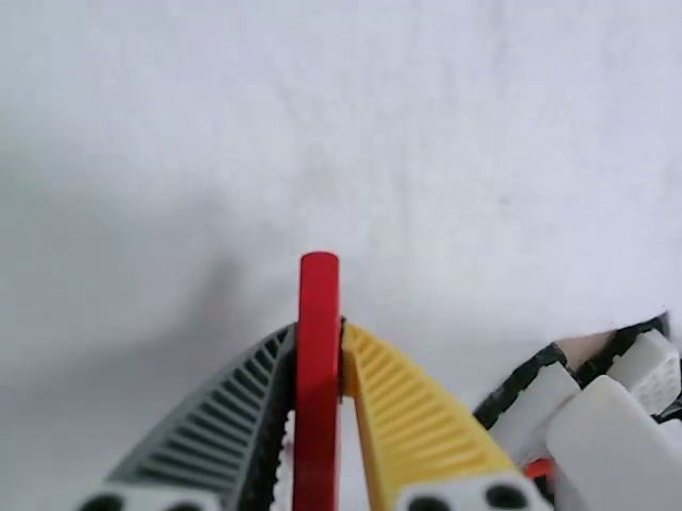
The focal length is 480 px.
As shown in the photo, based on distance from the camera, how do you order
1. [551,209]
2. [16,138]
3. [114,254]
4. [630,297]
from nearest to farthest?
[16,138] → [114,254] → [551,209] → [630,297]

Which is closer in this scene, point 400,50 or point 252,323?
point 400,50

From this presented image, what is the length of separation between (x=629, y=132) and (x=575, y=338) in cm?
10.1

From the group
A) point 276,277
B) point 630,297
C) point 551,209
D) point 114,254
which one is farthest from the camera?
point 630,297

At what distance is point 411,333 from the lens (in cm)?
17.3

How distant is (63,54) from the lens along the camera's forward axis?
0.090m

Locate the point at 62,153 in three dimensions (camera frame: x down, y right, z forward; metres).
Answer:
(-0.021, -0.058, 0.100)

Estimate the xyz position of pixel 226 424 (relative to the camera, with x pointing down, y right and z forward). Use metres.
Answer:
(0.032, -0.022, 0.092)

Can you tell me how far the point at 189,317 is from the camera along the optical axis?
0.136 metres

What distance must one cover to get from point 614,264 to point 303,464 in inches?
5.80

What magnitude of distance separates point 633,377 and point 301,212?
0.190 m

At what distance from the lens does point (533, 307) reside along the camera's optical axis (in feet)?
0.617

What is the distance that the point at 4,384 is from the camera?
0.424 ft

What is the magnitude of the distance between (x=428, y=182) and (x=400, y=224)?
15 millimetres

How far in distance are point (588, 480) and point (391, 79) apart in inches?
7.18

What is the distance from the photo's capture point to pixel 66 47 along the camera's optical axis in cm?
8.9

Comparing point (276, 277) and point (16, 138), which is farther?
point (276, 277)

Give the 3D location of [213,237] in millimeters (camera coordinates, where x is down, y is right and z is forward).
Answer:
(-5, -33, 124)

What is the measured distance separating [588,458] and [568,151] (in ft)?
0.431

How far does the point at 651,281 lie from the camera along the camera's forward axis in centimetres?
20.5

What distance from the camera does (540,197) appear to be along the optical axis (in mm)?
154

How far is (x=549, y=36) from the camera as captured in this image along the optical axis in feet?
0.399

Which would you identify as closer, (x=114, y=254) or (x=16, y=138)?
(x=16, y=138)
